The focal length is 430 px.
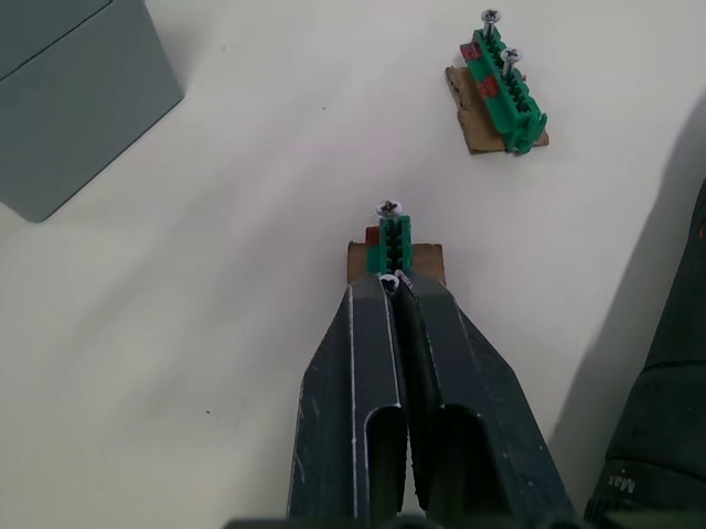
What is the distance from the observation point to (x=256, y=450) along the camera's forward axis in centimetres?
10.2

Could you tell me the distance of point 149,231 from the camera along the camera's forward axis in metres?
0.131

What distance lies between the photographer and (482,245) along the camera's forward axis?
126 mm

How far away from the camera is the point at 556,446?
0.333 feet

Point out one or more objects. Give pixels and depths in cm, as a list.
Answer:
- green screw holder (394, 241): 11.4 cm
- electric screwdriver (662, 419): 8.6 cm

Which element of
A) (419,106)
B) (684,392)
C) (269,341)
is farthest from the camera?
(419,106)

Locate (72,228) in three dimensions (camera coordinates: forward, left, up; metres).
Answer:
(0.133, 0.088, 0.010)

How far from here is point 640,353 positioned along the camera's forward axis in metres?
0.111

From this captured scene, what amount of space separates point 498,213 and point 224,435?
9.8 cm

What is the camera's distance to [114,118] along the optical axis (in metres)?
0.137

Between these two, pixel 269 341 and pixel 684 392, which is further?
pixel 269 341

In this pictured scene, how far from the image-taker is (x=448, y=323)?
7.1 cm

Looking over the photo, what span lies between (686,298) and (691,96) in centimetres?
9.1

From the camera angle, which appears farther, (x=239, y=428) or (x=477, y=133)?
(x=477, y=133)

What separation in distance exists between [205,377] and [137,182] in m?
0.071

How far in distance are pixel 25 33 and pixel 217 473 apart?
0.116m

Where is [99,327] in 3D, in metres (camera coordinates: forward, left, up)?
(0.117, 0.069, -0.019)

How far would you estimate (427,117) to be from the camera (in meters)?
0.150
